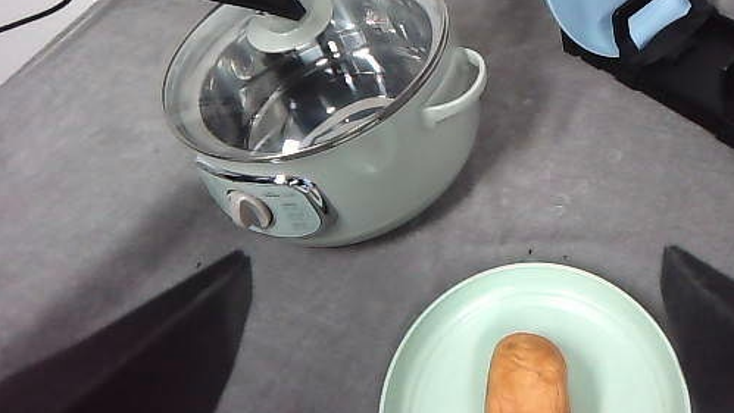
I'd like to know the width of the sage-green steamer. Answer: 9.0 inches.
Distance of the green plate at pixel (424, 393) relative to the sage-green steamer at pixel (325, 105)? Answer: 11.5 inches.
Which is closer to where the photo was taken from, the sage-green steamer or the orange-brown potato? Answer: The orange-brown potato.
